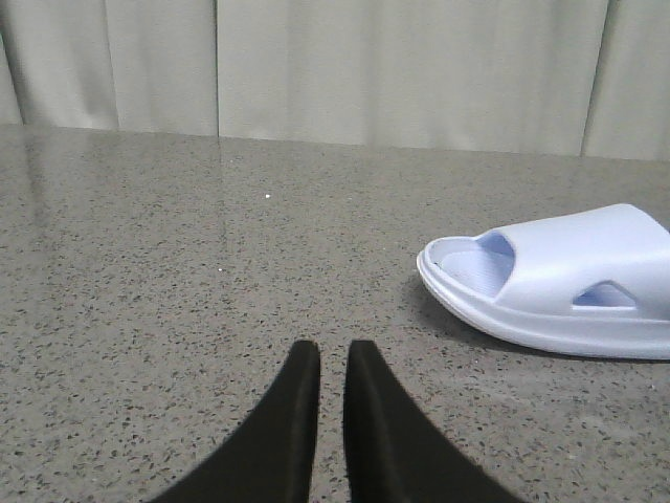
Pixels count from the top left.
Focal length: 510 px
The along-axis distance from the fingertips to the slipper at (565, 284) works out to 0.131 meters.
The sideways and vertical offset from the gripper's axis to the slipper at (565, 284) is 0.115 meters right and 0.042 meters down.
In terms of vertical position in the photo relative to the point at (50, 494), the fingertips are further up.
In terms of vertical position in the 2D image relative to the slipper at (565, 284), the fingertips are further down.
